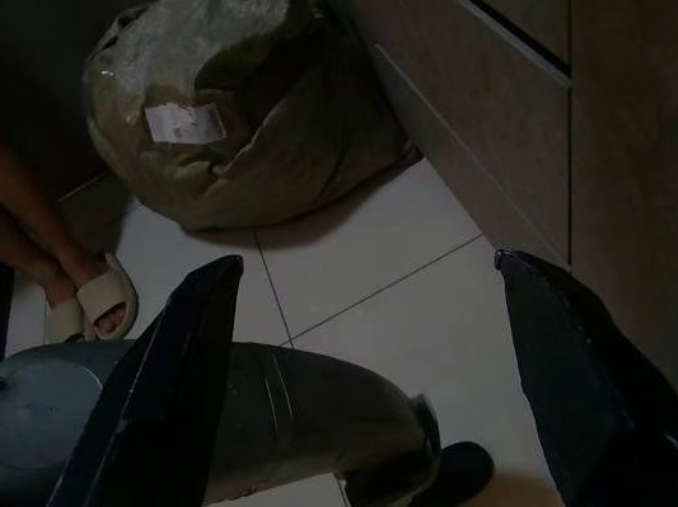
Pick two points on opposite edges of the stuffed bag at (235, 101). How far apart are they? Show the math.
Physical span: about 47.4 cm
Endpoints: (115, 172), (345, 38)
Span in pixels = sqrt((345 - 115)^2 + (172 - 38)^2) = 266 px
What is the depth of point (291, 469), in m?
0.319
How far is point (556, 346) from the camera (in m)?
0.086
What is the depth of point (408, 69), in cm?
69.4
